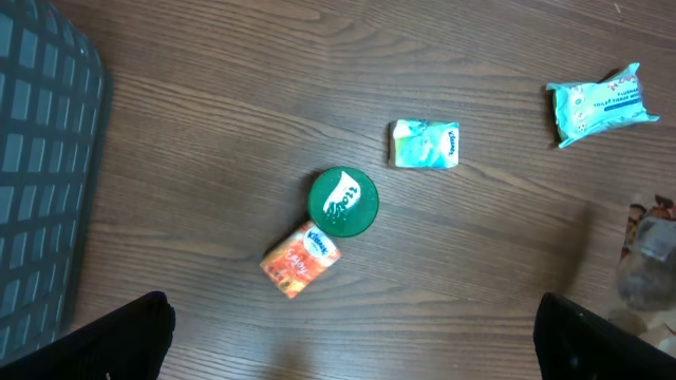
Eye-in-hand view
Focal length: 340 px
* **measured depth of the point at (117, 168):** 368 mm.
* **which farther the point at (117, 335) or the point at (126, 53):** The point at (126, 53).
* **the point at (184, 214) depth:** 376 mm.
* **the point at (399, 197) distance to camera:** 400 mm.
* **the point at (540, 268) distance from viewpoint:** 421 mm.
* **the point at (518, 139) z-depth:** 414 mm.
